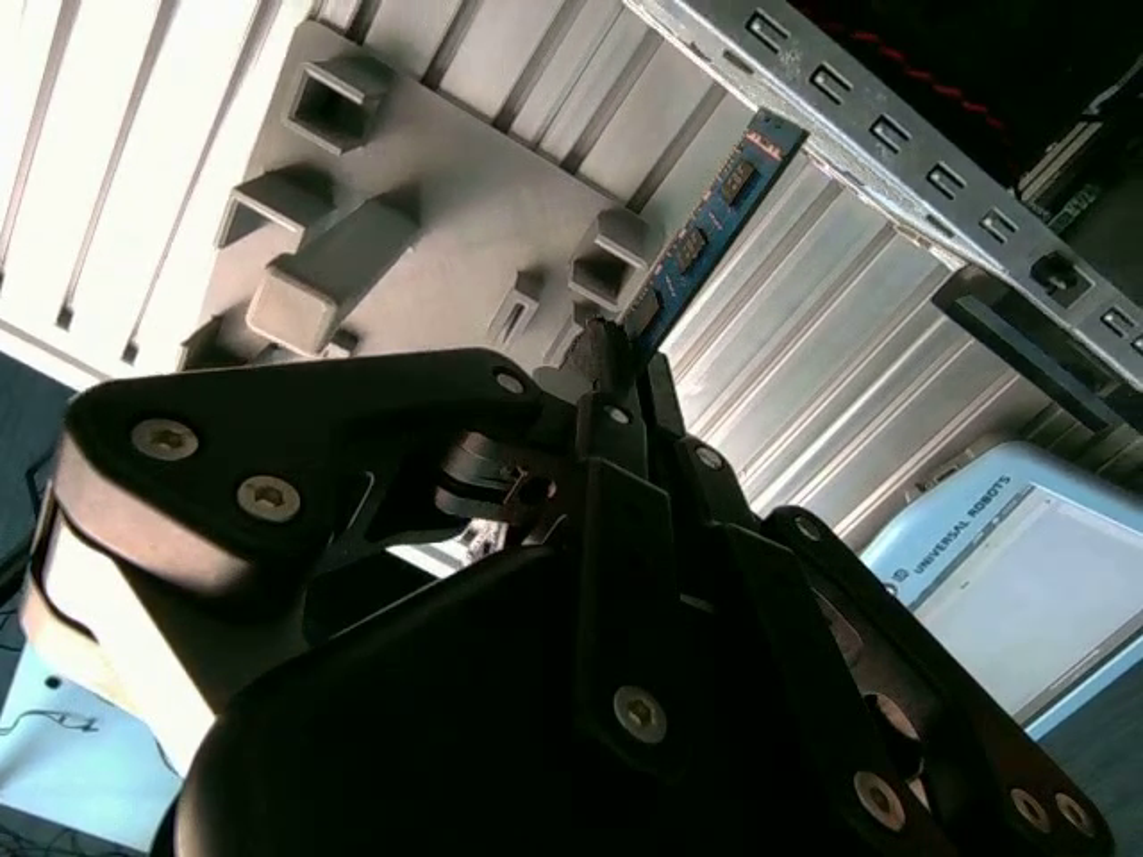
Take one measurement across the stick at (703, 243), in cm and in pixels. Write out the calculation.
Real size ≈ 5.3 cm
Endpoints: (641, 341), (783, 120)
Size in the image = sqrt((783 - 641)^2 + (341 - 120)^2) = 263 px
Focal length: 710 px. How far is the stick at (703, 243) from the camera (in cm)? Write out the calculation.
Distance from the camera = focal length * real size / size in the image = 710 * 5.3 / 263 = 14.3 cm
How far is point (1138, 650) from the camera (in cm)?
49.1
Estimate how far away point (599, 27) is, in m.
0.331
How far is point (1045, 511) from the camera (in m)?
0.423
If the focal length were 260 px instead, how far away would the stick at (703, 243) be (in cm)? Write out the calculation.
Distance from the camera = focal length * real size / size in the image = 260 * 5.3 / 263 = 5.2 cm
